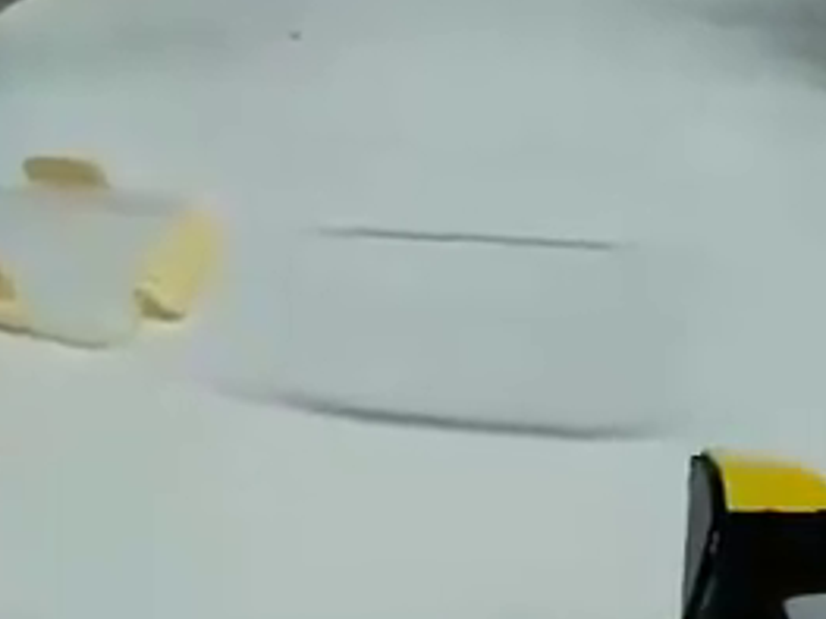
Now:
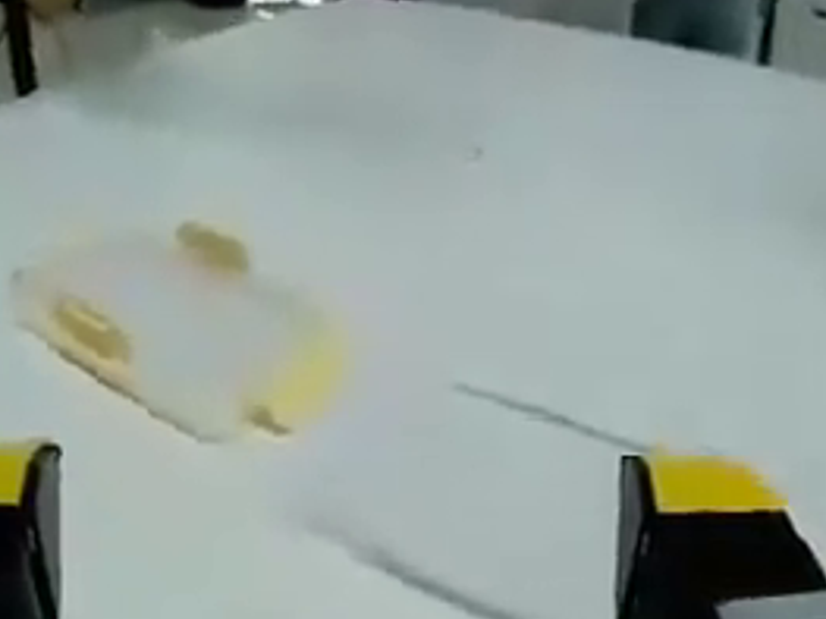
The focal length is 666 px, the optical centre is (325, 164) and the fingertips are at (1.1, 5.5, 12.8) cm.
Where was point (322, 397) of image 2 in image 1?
[207, 276]
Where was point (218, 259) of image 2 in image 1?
[74, 183]
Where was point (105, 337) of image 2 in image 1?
out of view
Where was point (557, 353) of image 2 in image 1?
[421, 182]
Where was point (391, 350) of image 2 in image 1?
[259, 218]
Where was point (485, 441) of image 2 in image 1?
[374, 272]
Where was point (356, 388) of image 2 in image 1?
[235, 259]
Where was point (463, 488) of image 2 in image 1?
[365, 318]
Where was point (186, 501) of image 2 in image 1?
[103, 407]
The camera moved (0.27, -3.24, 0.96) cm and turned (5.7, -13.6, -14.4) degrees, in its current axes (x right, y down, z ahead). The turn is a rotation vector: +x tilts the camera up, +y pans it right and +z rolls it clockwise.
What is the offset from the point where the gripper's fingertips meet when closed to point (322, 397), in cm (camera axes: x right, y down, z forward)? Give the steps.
Same point in image 1: (207, 276)
Lens distortion: too large to triangulate
Estimated depth ≈ 30.3 cm
Right of the camera ≈ -0.1 cm
Down from the camera ≈ 11.1 cm
Offset = (right, down, depth) - fingertips = (-0.1, 11.1, 30.3) - (1.1, 5.5, 12.8) = (-1.2, 5.6, 17.5) cm
Between the fingers? no
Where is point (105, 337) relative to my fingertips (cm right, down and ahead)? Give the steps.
Same point in image 1: out of view, so can't triangulate
Estimated depth ≈ 29.8 cm
Right of the camera ≈ -10.5 cm
Down from the camera ≈ 8.3 cm
Offset = (right, down, depth) - fingertips = (-10.5, 8.3, 29.8) - (1.1, 5.5, 12.8) = (-11.6, 2.8, 17.0) cm
Between the fingers? no
